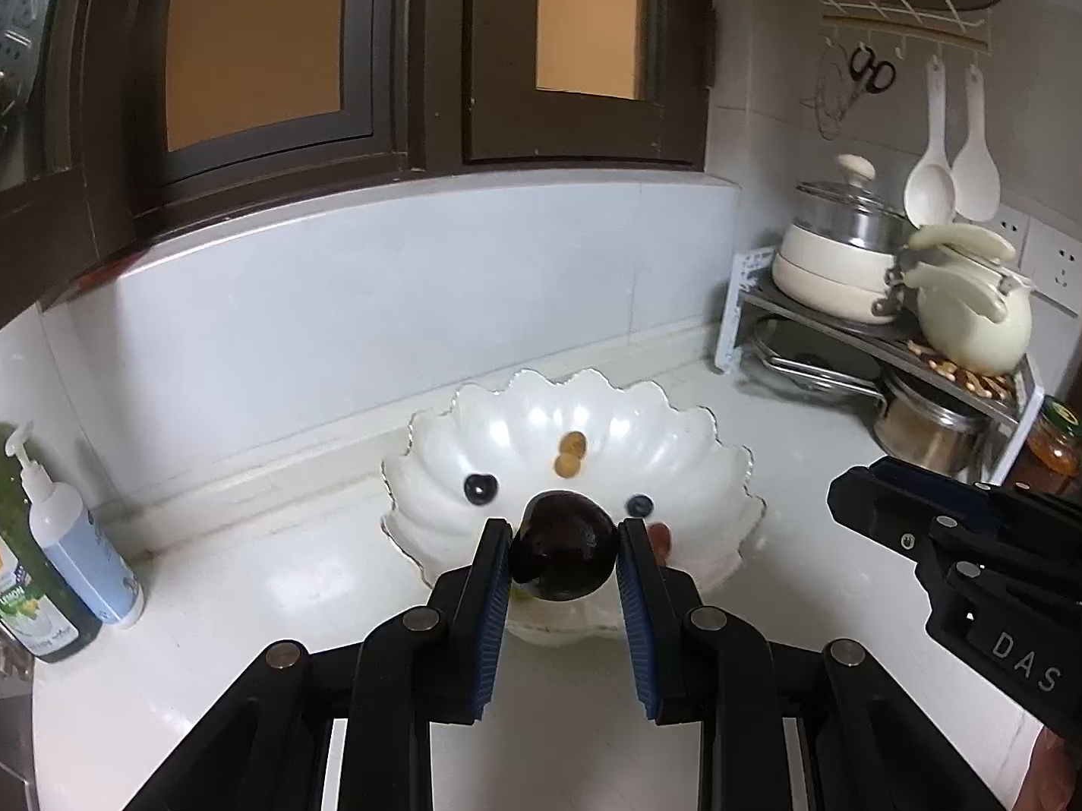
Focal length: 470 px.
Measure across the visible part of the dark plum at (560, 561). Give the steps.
Physical size ≈ 2.9 cm
Edge pixels: (546, 599), (585, 497)
Size in pixels = √((585 - 546)² + (599 - 497)²) = 109 px
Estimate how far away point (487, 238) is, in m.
0.396
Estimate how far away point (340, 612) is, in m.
0.297
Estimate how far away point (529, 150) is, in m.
0.434
